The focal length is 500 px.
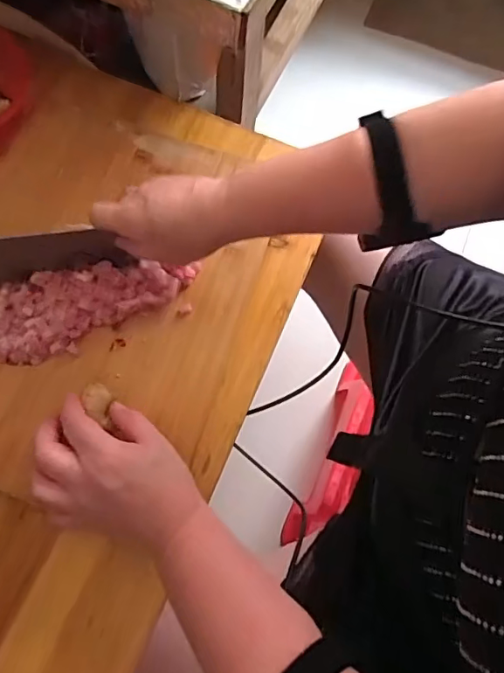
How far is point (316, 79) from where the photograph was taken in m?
1.283

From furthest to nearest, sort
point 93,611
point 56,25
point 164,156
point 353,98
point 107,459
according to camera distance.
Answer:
point 353,98
point 56,25
point 164,156
point 93,611
point 107,459

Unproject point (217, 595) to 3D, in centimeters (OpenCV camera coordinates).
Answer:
(-2.4, 16.6, 35.1)

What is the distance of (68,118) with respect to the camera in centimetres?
55.6

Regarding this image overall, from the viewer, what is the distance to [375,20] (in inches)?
75.61

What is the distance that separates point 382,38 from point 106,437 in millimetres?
1434

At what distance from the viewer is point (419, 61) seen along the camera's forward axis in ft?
4.429

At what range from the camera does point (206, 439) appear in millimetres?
468

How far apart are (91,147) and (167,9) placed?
0.221 meters

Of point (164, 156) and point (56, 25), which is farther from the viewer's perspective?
point (56, 25)

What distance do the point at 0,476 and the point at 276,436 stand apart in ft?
2.075

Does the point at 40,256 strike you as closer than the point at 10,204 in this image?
Yes

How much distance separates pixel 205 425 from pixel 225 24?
0.350m

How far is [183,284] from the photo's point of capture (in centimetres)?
48.4

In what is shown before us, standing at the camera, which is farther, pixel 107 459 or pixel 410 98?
pixel 410 98

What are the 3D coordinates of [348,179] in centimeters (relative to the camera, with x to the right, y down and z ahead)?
(6.7, -11.3, 34.7)

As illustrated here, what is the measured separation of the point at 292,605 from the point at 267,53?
0.726 m

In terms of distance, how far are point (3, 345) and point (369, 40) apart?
132.6 centimetres

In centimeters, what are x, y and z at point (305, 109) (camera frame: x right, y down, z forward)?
(14.5, -63.5, 132.7)

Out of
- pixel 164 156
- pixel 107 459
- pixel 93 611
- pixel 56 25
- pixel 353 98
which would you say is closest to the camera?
pixel 107 459

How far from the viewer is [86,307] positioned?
0.461m

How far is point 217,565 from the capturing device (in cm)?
36.1

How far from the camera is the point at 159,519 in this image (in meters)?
0.383
